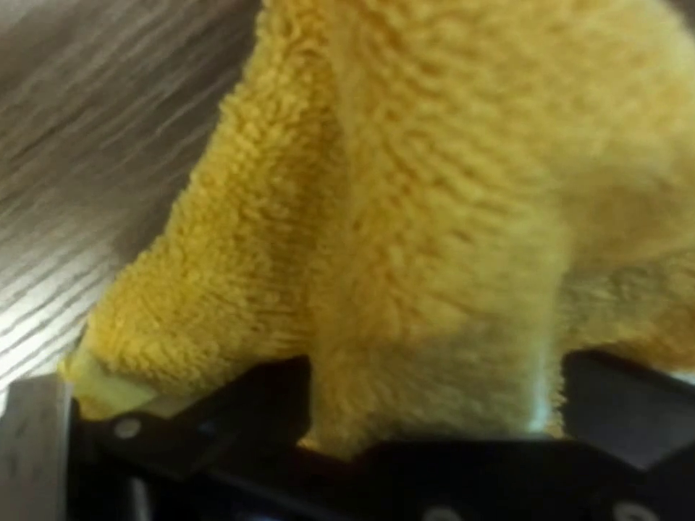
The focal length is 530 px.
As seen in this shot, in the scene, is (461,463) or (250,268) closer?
(461,463)

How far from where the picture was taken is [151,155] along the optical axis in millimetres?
111

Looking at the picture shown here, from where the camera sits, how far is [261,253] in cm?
10.5

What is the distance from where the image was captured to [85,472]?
8.9 cm

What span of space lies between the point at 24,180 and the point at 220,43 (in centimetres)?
5.3

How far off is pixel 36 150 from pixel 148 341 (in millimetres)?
47

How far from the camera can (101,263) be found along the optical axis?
0.12 metres

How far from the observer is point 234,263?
0.345ft

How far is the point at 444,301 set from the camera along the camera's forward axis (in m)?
0.09

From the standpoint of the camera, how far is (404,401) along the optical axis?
9.4 cm

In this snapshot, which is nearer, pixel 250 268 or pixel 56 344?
pixel 250 268

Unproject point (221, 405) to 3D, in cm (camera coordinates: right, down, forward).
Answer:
(-2.4, 2.8, 10.1)

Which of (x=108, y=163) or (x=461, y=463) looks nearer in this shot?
(x=461, y=463)

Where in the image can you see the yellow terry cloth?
(423,180)

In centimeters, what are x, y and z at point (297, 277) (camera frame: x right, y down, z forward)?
(-1.0, 0.3, 10.8)

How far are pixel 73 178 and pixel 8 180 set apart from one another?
0.046 feet

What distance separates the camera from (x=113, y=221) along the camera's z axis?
118mm
